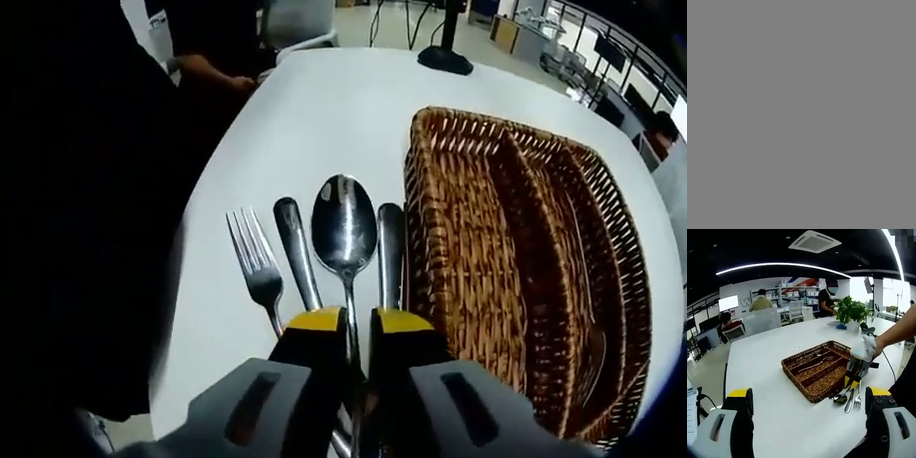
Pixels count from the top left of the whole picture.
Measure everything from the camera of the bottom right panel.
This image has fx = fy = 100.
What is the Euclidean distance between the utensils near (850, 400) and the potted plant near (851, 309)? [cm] About 71.9 cm
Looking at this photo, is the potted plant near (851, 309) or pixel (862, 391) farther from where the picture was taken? The potted plant near (851, 309)
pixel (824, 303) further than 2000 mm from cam Nope
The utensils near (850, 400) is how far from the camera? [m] About 0.274 m
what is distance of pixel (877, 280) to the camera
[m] About 3.393 m
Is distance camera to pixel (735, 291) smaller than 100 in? Nope
